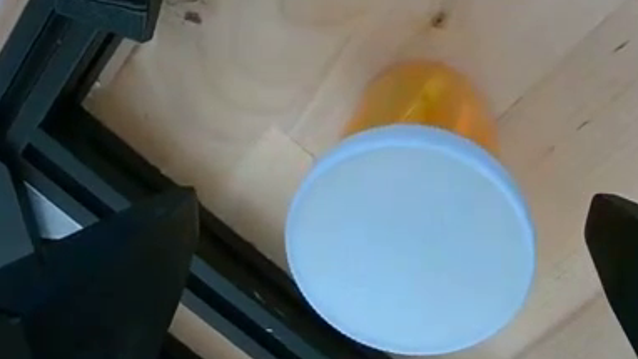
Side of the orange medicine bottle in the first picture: right.
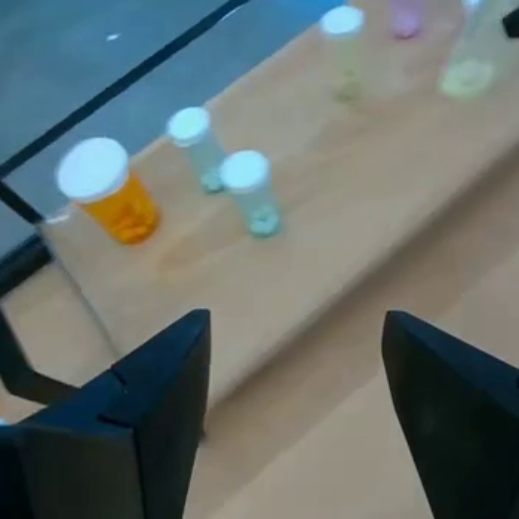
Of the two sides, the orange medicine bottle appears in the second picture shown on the left.
